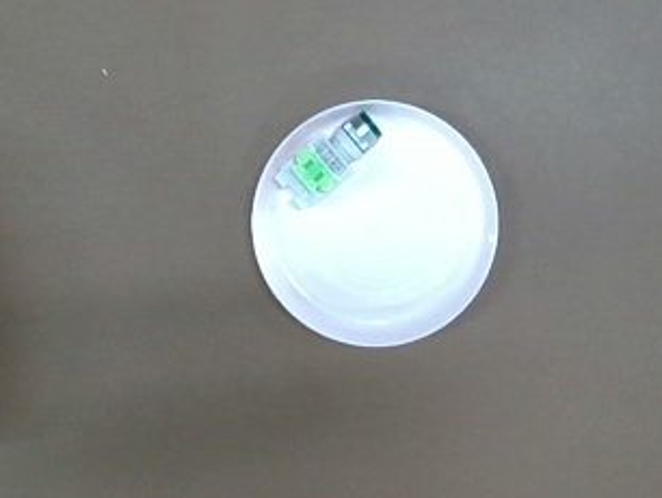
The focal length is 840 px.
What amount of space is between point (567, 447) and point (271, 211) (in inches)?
11.61

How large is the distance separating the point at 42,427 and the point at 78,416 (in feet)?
0.104

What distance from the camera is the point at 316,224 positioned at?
0.645 m

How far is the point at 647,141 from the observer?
61.8 cm

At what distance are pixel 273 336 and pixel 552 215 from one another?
23.5 cm

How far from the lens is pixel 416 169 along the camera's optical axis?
0.633 metres

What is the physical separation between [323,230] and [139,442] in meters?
0.226

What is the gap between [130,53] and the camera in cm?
64.8

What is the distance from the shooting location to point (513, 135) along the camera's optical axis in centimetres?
62.7

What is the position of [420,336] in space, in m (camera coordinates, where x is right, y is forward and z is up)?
(0.069, 0.632, -0.066)

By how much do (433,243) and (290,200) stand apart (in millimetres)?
114

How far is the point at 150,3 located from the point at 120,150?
0.114m

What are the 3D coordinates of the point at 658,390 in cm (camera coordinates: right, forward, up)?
(25.5, 63.5, -11.0)

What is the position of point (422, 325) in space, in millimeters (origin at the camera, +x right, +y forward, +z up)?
(71, 635, -58)

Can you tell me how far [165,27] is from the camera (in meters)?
0.643

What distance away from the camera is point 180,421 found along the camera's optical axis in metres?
0.673

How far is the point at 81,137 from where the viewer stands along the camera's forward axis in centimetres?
65.8

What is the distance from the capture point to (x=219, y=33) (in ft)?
2.100
